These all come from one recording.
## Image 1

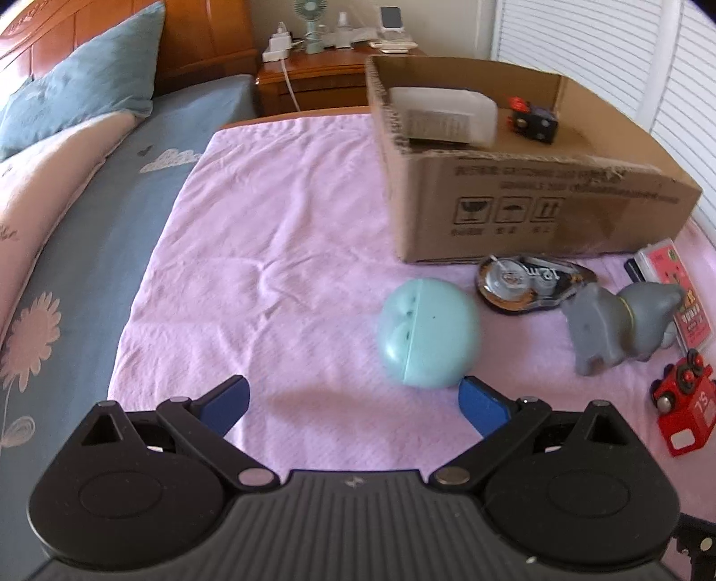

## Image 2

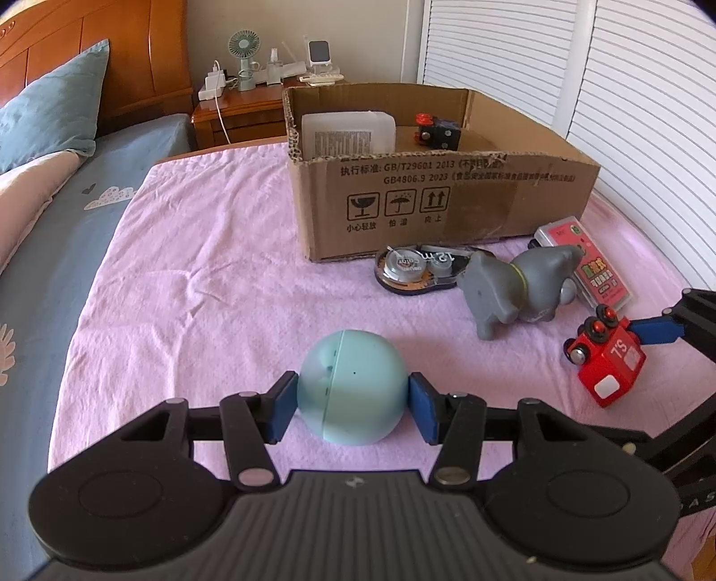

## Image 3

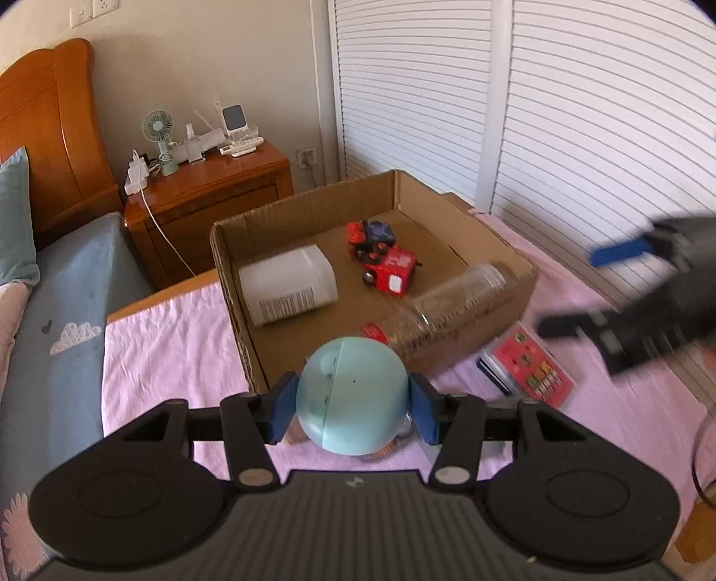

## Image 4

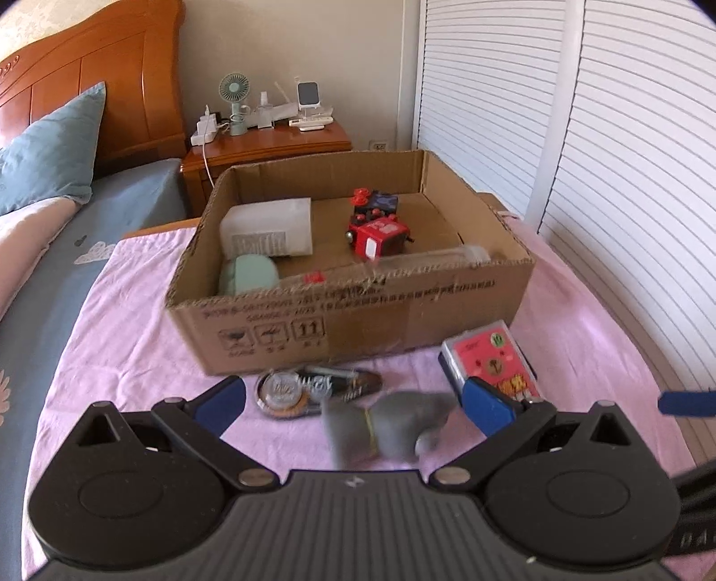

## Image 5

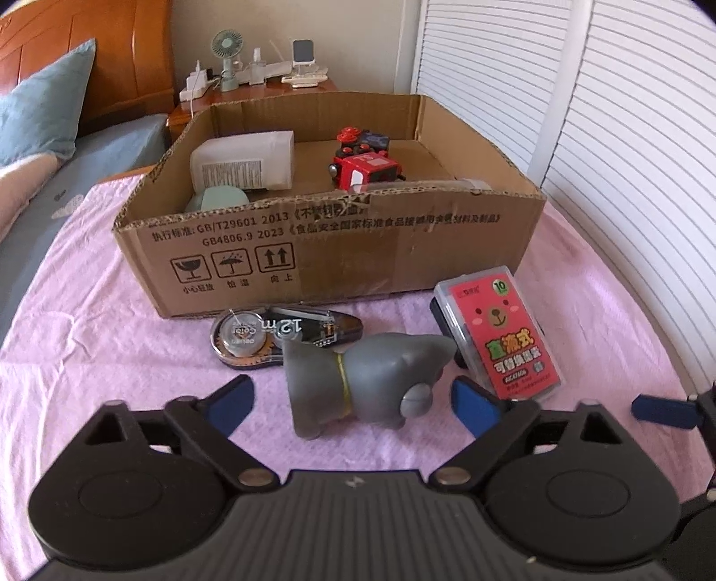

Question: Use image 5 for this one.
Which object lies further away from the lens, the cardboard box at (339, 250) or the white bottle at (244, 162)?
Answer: white bottle

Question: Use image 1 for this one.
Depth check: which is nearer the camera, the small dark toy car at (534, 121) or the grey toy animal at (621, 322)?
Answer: grey toy animal

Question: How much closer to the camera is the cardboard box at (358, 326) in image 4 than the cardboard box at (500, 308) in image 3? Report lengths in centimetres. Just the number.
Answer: 3.8

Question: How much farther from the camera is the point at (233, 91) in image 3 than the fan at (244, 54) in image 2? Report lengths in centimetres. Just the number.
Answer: 17.7

